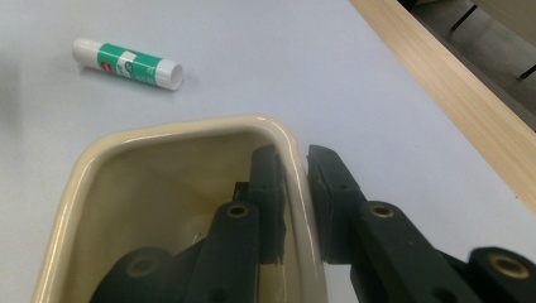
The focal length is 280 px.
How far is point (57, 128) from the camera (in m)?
0.227
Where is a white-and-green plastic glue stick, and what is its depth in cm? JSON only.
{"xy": [154, 71], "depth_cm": 23.7}
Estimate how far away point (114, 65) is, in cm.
24.2
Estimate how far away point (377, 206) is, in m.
0.072
